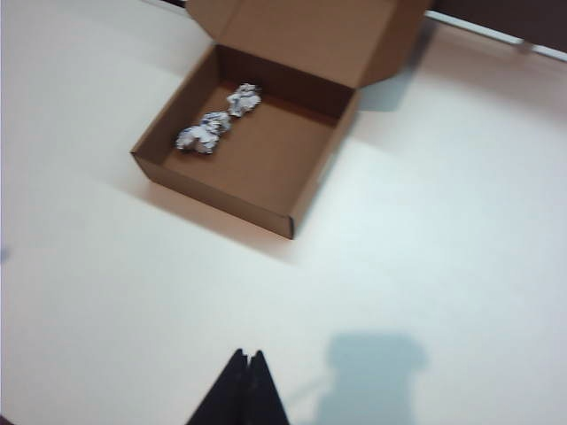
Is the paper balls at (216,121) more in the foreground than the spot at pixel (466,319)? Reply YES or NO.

NO.

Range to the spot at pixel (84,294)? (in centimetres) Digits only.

46

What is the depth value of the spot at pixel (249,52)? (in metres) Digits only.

0.51

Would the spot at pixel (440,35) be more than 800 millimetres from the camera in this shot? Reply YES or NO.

NO.

